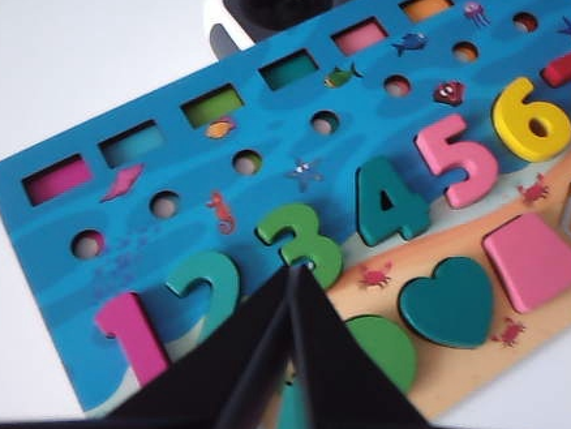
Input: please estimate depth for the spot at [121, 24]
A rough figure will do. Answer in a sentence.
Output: In camera coordinates, the spot at [121, 24] has a depth of 414 mm.
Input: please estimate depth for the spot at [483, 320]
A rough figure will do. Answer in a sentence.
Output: In camera coordinates, the spot at [483, 320] has a depth of 217 mm.
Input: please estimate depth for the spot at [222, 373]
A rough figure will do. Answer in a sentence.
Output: In camera coordinates, the spot at [222, 373] has a depth of 79 mm.
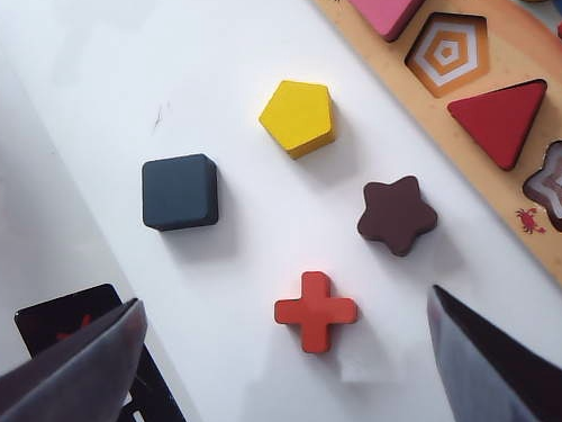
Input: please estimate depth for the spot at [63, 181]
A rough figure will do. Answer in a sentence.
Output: In camera coordinates, the spot at [63, 181] has a depth of 292 mm.
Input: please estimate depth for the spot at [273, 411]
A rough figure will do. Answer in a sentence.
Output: In camera coordinates, the spot at [273, 411] has a depth of 242 mm.
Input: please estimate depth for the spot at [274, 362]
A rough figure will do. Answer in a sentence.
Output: In camera coordinates, the spot at [274, 362] has a depth of 246 mm.
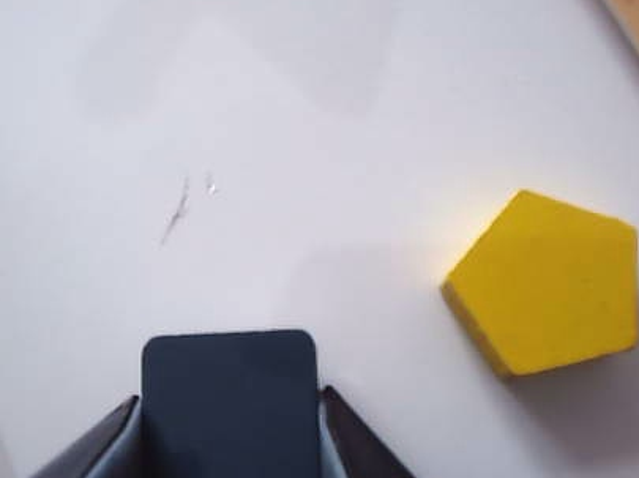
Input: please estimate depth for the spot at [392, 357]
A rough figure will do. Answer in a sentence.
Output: In camera coordinates, the spot at [392, 357] has a depth of 158 mm.
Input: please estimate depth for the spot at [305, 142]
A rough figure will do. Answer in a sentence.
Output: In camera coordinates, the spot at [305, 142] has a depth of 170 mm.
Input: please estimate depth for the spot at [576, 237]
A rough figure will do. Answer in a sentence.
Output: In camera coordinates, the spot at [576, 237] has a depth of 143 mm.
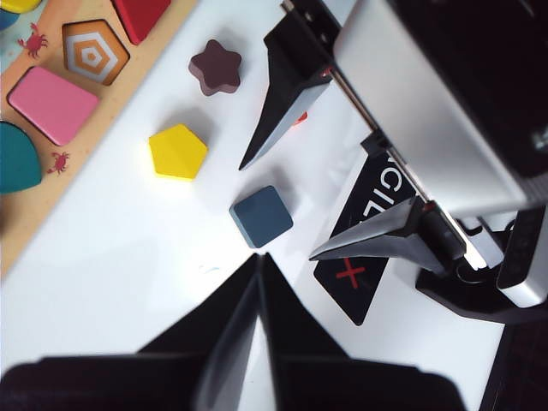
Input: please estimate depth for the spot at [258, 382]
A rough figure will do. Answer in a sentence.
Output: In camera coordinates, the spot at [258, 382] has a depth of 270 mm.
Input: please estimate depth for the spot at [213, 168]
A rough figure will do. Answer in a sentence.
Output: In camera coordinates, the spot at [213, 168] has a depth of 279 mm.
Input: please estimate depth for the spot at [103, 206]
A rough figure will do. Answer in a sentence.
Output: In camera coordinates, the spot at [103, 206] has a depth of 246 mm.
